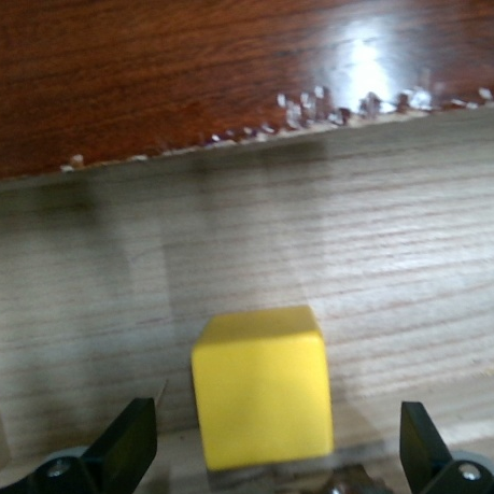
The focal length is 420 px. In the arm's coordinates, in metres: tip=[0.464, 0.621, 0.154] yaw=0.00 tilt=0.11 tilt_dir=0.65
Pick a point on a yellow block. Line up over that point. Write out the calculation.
Yellow block: pixel (263, 385)
Spot straight below the gripper: (282, 411)
Offset right in the picture ≈ -0.007 m
Offset up in the picture ≈ 0.015 m
Picture right, in the arm's axes = (cos(yaw), sin(yaw)) = (cos(0.00), sin(0.00)) = (1.000, 0.000)
Picture up, in the arm's axes = (-sin(yaw), cos(yaw)) = (0.000, 1.000)
Move = offset right * picture right + offset up * picture up = -0.007 * (1.000, 0.000) + 0.015 * (0.000, 1.000) = (-0.007, 0.015) m
Target = tip + move = (0.464, 0.621) + (-0.007, 0.015) = (0.457, 0.636) m
Distance to move = sqrt((-0.007)^2 + 0.015^2) = 0.017 m
Lined up to begin with (within 0.02 m)? 0.017 < 0.02, so yes
